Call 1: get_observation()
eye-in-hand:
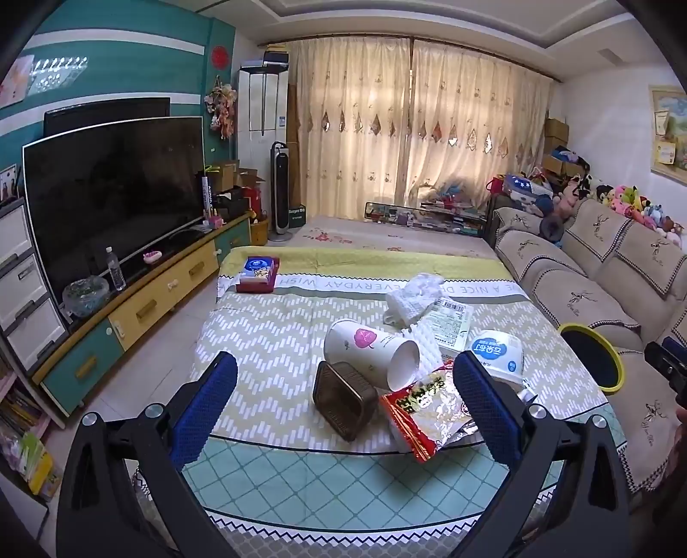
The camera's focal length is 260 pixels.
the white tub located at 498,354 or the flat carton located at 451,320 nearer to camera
the white tub

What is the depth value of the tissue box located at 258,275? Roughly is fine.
18 in

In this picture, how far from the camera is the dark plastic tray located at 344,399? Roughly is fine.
9 in

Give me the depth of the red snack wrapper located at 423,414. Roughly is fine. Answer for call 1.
8 in

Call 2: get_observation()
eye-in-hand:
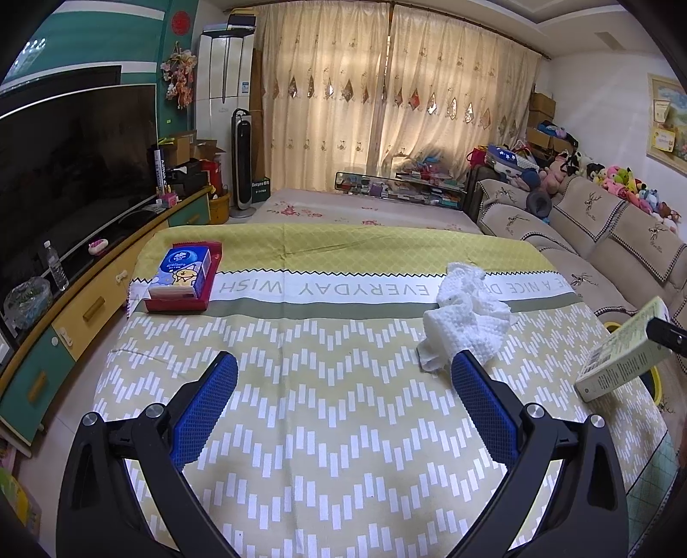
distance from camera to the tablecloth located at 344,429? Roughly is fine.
6 in

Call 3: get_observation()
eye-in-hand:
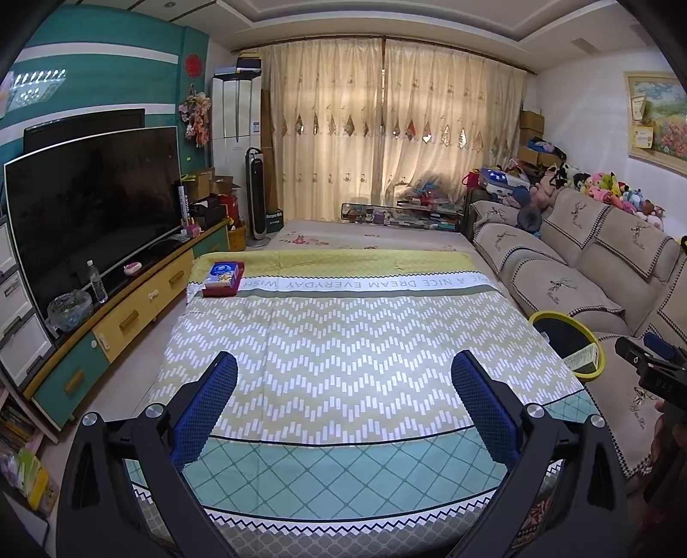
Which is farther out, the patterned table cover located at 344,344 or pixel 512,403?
the patterned table cover located at 344,344

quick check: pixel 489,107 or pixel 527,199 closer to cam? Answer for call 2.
pixel 527,199

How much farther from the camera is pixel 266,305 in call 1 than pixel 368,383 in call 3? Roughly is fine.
5 in

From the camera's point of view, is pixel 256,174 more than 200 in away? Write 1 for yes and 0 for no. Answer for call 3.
0

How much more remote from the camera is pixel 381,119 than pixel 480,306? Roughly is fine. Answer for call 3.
81 in

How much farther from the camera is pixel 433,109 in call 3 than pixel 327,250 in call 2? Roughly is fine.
79 in

